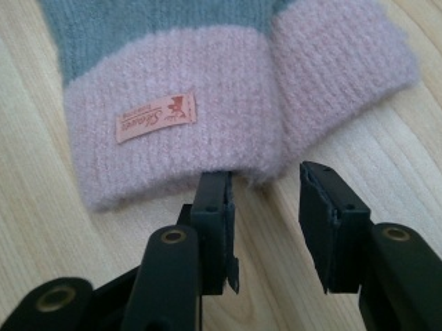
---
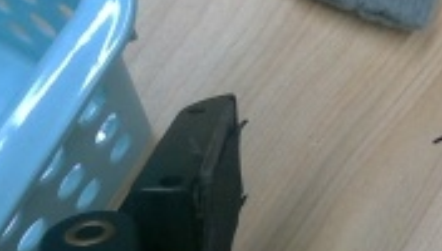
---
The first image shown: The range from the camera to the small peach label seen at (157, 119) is 11.3 cm.
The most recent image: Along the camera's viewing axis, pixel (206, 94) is 18.4 cm out.
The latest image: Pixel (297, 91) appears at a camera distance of 18.2 cm.
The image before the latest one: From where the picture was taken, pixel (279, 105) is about 11.6 cm away.
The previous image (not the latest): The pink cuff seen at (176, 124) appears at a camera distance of 11.1 cm.
